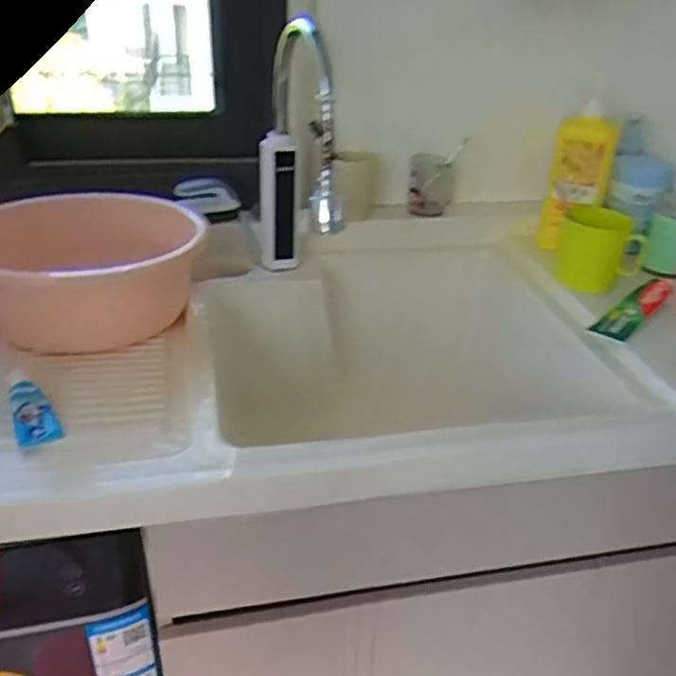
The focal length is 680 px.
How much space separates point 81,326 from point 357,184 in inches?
21.08

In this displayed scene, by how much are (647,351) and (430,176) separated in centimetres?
47.6

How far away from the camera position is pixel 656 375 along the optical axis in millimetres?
859

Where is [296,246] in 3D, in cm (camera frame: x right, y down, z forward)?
(-6.6, -14.7, 109.2)

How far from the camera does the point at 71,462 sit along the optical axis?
71.5cm

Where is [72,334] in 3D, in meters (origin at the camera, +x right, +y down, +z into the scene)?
(-0.343, -0.004, 0.877)

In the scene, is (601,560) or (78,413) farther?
(601,560)

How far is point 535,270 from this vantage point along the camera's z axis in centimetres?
109.4

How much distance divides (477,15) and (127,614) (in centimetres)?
95.9

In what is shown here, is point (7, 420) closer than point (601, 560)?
Yes

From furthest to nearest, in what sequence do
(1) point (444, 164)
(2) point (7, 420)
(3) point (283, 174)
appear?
(1) point (444, 164), (3) point (283, 174), (2) point (7, 420)

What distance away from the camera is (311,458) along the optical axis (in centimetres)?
71.0

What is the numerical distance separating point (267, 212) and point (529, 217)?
48.5 centimetres

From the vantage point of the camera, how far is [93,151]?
1.123 meters

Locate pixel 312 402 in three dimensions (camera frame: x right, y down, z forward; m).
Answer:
(-0.045, 0.115, 1.206)

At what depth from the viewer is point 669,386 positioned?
0.806 metres

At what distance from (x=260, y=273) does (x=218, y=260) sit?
96 millimetres

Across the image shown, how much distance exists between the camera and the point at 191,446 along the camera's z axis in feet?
2.366

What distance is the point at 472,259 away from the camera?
117.4cm

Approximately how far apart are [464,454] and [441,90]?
719 mm

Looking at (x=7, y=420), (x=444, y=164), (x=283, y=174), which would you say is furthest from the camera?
(x=444, y=164)

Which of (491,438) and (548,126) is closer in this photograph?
(491,438)

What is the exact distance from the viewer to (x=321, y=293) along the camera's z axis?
110.6cm
